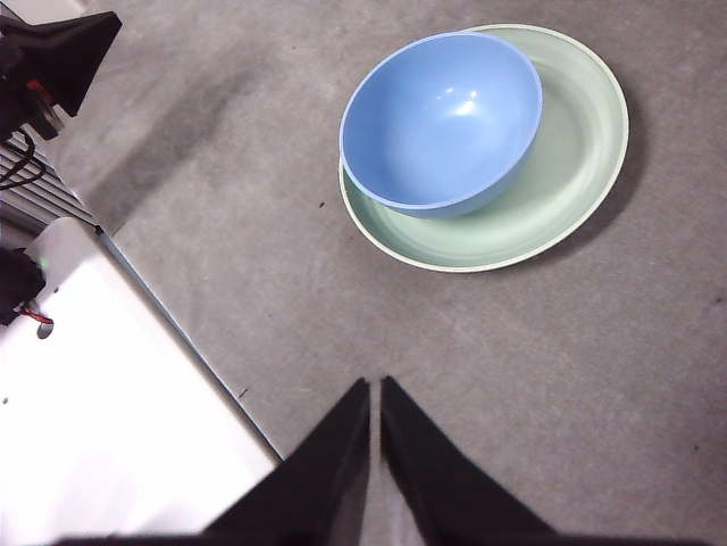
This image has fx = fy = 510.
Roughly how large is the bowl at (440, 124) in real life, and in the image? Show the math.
True size ~ 13.6 cm
Edge pixels: (396, 211), (484, 34)
Apparent size = sqrt((484 - 396)**2 + (211 - 34)**2) = 198 px
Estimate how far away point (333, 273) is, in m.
0.389
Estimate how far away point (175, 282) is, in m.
0.437
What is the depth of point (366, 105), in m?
0.372
